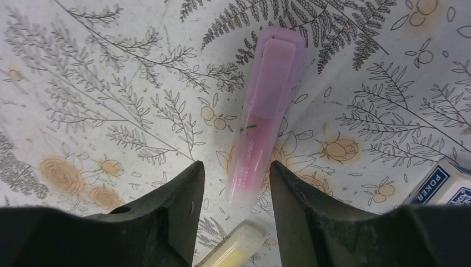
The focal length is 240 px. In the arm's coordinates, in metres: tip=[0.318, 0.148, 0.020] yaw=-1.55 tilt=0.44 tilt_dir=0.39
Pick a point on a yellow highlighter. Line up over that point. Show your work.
Yellow highlighter: at (244, 242)
Where the gripper would land: (237, 163)
Error right in the picture ≈ 0.004 m
Error up in the picture ≈ -0.078 m
Picture right, in the arm's axes = (cos(yaw), sin(yaw)) = (cos(-1.55), sin(-1.55)) = (0.021, -1.000)
Picture up, in the arm's axes = (-sin(yaw), cos(yaw)) = (1.000, 0.021)
Move = error right * picture right + error up * picture up = 0.004 * (0.021, -1.000) + (-0.078) * (1.000, 0.021) = (-0.078, -0.006) m
Goal = tip + move = (0.318, 0.148) + (-0.078, -0.006) = (0.240, 0.142) m
Distance to move = sqrt((-0.078)^2 + (-0.006)^2) = 0.078 m
Lined up before moving (within 0.02 m)? 0.078 >= 0.02, so no
